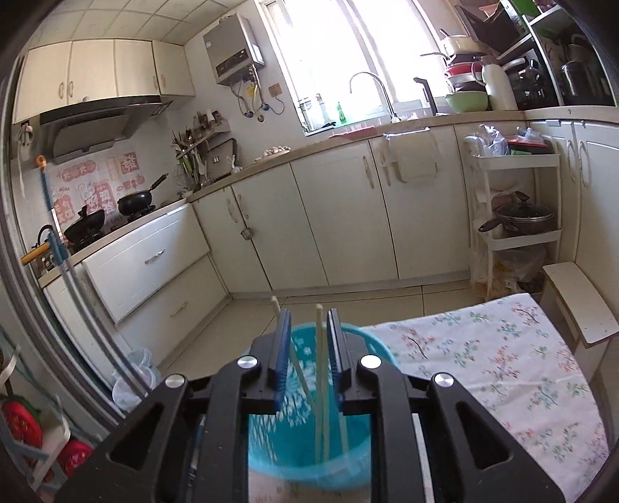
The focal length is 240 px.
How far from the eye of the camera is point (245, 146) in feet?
5.453

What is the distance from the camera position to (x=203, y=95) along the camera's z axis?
1522 mm

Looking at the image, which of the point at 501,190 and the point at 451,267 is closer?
the point at 501,190

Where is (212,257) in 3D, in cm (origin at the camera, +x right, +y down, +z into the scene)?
(-63.7, -1.4, 146.6)

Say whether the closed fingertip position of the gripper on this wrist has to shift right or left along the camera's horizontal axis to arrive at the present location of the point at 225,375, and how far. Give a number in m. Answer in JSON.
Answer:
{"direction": "left", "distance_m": 0.029}

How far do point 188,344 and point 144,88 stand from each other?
1.796 meters

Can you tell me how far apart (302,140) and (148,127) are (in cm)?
140.9

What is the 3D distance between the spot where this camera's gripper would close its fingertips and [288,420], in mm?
139

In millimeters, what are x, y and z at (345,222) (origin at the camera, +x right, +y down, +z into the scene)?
(166, -177, 1103)

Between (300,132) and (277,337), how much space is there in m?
1.707

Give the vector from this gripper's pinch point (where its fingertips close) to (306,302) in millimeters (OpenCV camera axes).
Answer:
(-17, 201, 1182)

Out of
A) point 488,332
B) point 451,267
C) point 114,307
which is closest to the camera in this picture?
point 488,332

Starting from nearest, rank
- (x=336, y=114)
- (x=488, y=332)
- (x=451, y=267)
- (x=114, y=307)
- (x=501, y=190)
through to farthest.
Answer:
1. (x=488, y=332)
2. (x=501, y=190)
3. (x=114, y=307)
4. (x=451, y=267)
5. (x=336, y=114)

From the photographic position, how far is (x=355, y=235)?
1.117m

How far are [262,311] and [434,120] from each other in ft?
4.393

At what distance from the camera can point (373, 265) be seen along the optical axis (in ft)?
3.799

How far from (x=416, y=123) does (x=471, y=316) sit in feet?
2.734

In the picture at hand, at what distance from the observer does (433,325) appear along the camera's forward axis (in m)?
0.329

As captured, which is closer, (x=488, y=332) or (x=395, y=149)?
(x=488, y=332)

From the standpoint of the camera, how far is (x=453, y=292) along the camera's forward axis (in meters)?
0.968

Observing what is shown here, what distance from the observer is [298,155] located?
3.371 feet

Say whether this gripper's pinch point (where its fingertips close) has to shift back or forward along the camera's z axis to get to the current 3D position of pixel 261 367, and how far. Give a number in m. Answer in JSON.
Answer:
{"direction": "back", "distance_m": 0.051}

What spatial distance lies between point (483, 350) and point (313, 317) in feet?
3.171

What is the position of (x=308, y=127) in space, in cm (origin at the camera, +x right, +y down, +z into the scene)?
(-1.0, -94.8, 152.2)

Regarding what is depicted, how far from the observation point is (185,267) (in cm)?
125.1

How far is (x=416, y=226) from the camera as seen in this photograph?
1.002m

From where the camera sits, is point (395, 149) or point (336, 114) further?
point (336, 114)
